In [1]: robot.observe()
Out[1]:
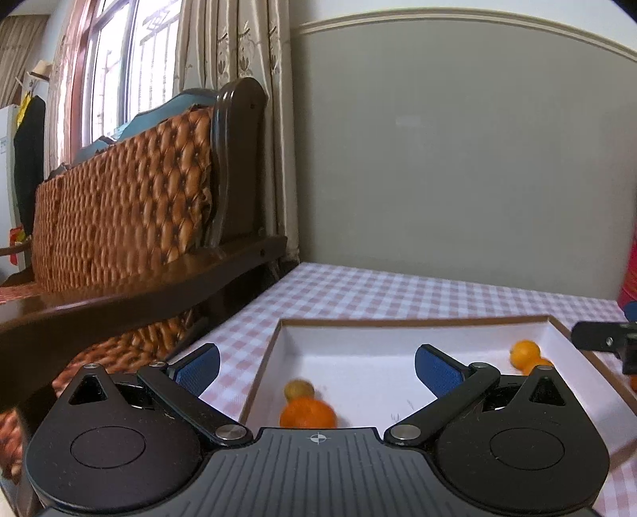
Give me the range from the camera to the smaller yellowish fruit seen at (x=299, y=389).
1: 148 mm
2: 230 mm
2

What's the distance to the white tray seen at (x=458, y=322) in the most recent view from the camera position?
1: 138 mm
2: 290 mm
2

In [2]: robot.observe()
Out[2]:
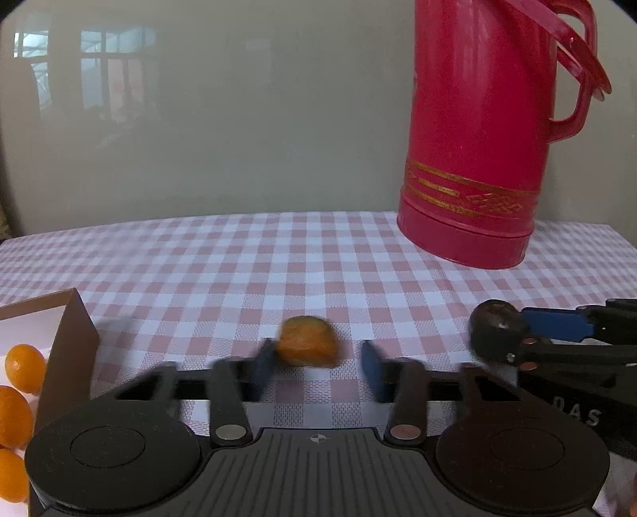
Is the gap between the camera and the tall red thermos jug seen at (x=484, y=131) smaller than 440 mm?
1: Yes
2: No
1

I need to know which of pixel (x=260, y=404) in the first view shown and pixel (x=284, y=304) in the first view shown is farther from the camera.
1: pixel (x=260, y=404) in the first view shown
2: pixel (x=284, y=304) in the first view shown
2

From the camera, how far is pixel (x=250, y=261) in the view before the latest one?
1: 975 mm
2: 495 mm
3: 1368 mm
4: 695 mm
2

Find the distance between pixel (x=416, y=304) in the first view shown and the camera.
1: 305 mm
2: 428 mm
2

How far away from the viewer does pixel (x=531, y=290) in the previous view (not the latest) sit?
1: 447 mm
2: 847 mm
1

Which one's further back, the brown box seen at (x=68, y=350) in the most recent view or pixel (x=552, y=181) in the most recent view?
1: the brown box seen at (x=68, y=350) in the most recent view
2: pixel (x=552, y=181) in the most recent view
2

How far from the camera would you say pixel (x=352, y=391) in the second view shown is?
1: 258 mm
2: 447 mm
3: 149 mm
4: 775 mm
3

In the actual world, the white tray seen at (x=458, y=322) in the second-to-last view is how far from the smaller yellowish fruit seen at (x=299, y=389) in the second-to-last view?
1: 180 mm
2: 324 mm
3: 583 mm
1

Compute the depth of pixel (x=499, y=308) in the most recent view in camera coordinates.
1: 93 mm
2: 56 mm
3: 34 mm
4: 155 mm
4

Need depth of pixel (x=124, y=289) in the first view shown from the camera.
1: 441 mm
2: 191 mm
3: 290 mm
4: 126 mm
3

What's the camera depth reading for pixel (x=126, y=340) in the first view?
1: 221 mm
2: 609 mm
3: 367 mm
2

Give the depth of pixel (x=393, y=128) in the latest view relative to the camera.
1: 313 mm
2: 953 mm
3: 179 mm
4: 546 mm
1

